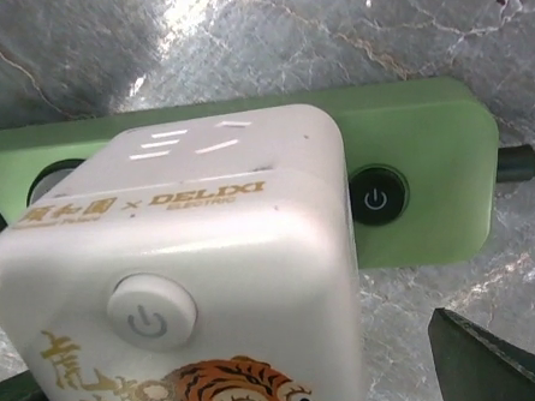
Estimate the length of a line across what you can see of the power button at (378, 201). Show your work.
Actual size ≈ 1.6 cm
Opposite edges: (378, 167), (378, 225)
Size in the image = 225 - 167 = 58 px
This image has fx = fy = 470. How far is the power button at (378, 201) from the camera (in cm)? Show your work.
Depth = focal length * actual size / size in the image = 470 * 1.6 / 58 = 13.0 cm
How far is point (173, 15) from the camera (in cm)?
13.6
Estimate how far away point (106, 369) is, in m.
0.07
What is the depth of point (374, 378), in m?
0.19
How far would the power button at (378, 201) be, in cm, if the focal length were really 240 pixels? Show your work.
Depth = focal length * actual size / size in the image = 240 * 1.6 / 58 = 6.6 cm
